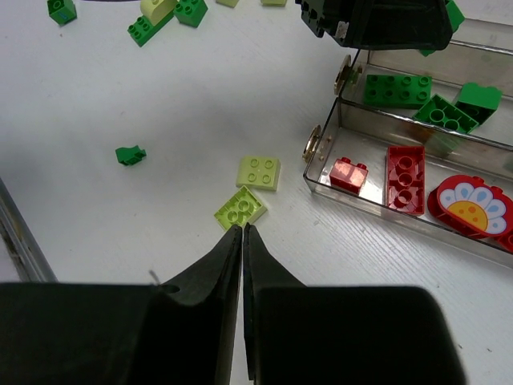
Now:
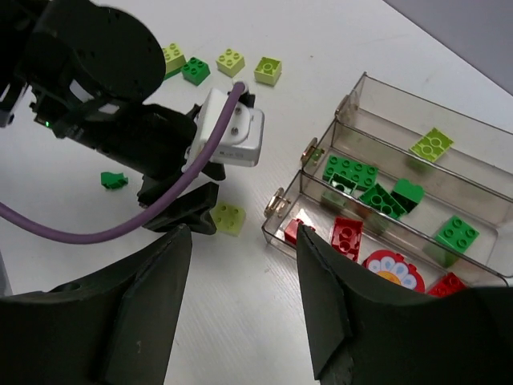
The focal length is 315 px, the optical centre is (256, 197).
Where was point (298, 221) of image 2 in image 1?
[344, 160]
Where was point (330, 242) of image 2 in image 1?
[386, 178]
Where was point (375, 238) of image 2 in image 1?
[440, 163]
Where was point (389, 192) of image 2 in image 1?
[452, 103]
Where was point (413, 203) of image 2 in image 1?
[487, 111]
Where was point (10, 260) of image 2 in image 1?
[51, 256]
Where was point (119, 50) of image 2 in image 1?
moved
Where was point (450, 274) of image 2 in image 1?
out of view
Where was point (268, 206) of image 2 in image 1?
[305, 149]
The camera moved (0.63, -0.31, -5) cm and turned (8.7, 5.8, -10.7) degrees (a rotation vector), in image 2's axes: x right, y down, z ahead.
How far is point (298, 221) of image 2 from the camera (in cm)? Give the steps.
Same point in image 1: (344, 160)
Lens distortion: small
Without the rotation = (344, 160) rotated by (-8.7, -5.8, 10.7) degrees = (311, 222)
Disparity in x = 311 - 298 = 13 px
Pixels from centre = 311 - 256 = 55 px
Depth = (focal length × move right - pixels from centre × move ahead) / disparity = (315 × 0.63 - 55 × (-5)) / 13 = (198.45 - (-275)) / 13 = 473.45 / 13 = 36.4 cm
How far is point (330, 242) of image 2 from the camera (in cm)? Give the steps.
Same point in image 1: (386, 178)
Lens distortion: small
Without the rotation = (386, 178) rotated by (-8.7, -5.8, 10.7) degrees = (348, 246)
Disparity in x = 348 - 330 = 18 px
Pixels from centre = 348 - 256 = 92 px
Depth = (focal length × move right - pixels from centre × move ahead) / disparity = (315 × 0.63 - 92 × (-5)) / 18 = (198.45 - (-460)) / 18 = 658.45 / 18 = 36.6 cm
